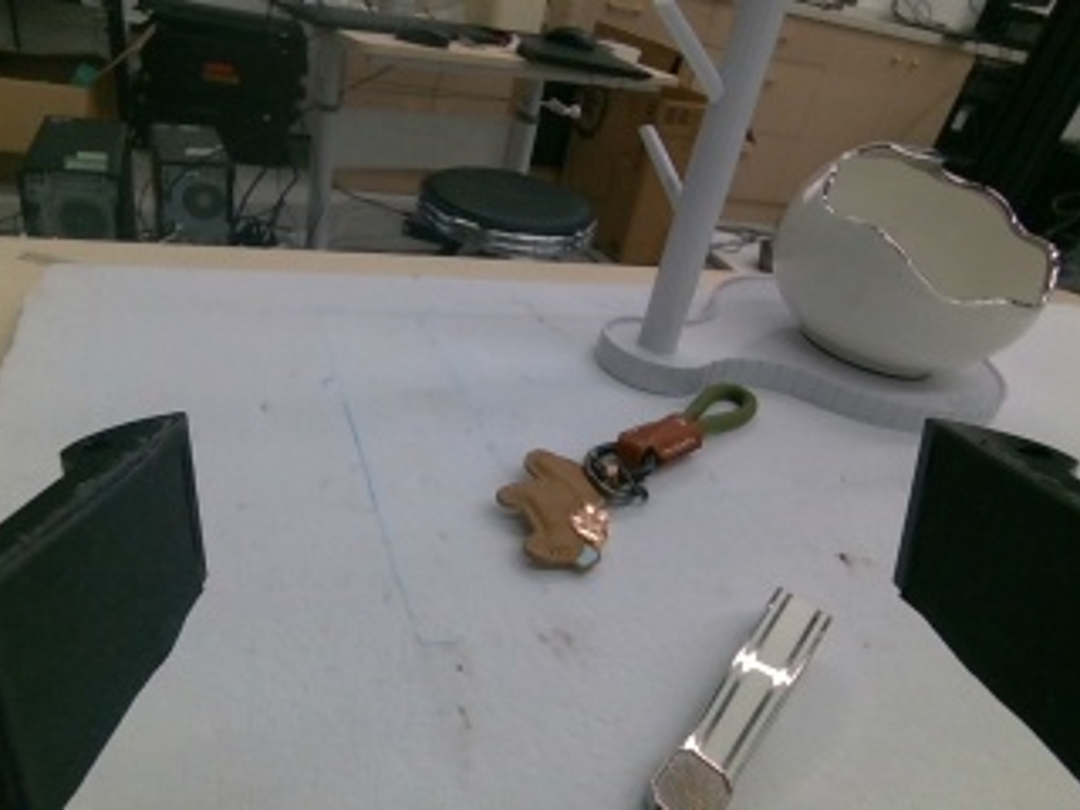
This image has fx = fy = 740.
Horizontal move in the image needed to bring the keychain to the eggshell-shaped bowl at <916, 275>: right.
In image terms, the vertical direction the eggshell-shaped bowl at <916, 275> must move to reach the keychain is down.
